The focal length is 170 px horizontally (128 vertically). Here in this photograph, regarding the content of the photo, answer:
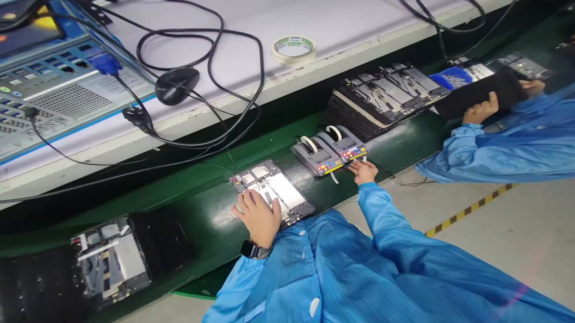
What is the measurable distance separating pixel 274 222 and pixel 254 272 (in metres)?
0.13

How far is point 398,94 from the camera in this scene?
1.688 feet

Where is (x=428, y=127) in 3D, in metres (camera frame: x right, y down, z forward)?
(0.654, -0.210, 0.766)

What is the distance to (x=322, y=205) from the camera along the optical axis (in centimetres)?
68.2

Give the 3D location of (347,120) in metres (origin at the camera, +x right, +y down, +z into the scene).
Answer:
(0.225, -0.201, 0.622)

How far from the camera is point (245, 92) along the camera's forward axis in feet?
1.08

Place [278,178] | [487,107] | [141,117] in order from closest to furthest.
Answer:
1. [141,117]
2. [278,178]
3. [487,107]

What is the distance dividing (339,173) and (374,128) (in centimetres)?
27.8

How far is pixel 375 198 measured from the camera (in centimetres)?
48.0

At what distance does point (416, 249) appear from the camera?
12.55 inches

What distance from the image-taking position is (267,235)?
41.7 cm

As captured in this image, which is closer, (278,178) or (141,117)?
(141,117)

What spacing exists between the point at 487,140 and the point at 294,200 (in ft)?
2.78

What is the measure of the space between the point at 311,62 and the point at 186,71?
0.840 feet

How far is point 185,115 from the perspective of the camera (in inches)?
12.78

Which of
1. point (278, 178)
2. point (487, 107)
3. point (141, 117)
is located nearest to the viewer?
point (141, 117)

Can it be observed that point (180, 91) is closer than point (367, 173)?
Yes

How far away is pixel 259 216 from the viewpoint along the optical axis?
0.44m

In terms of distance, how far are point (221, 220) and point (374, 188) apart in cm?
59.7

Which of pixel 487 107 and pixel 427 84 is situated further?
pixel 487 107

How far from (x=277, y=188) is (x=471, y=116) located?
86.3cm

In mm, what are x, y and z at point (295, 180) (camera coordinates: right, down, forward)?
(36, 103, 730)

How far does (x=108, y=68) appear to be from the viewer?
246mm
